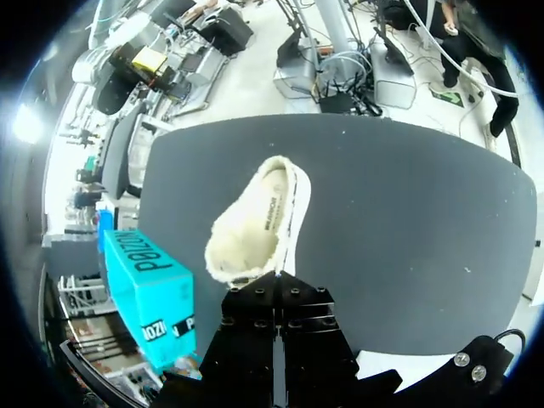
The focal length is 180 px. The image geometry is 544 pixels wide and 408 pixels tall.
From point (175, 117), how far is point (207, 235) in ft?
7.09

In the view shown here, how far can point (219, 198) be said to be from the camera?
350 mm

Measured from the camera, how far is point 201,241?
368 mm

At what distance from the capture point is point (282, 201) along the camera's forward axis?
26.0cm

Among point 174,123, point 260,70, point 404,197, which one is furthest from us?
point 174,123

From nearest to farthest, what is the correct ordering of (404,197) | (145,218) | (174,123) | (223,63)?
(404,197), (145,218), (223,63), (174,123)

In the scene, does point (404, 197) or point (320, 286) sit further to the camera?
point (320, 286)

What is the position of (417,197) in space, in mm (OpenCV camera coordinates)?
(199, -17, 198)

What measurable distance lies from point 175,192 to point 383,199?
471 mm

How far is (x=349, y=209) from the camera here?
243mm

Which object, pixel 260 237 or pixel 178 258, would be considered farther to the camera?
pixel 178 258

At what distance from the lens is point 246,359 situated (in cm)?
4.7

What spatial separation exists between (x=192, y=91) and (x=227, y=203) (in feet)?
6.51

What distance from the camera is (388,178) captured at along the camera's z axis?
0.22 m

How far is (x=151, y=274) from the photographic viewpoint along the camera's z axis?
0.30 meters

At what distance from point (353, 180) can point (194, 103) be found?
6.266ft

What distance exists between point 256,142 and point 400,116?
0.92 m

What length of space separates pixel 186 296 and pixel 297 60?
117.6 centimetres

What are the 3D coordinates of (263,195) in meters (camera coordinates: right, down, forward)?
(-0.020, -0.020, 0.268)

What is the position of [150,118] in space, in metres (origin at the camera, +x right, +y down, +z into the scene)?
(-0.901, -0.645, 0.920)

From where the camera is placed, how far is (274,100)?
1.16m

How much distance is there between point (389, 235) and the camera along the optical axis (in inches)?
8.44

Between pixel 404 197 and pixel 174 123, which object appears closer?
pixel 404 197
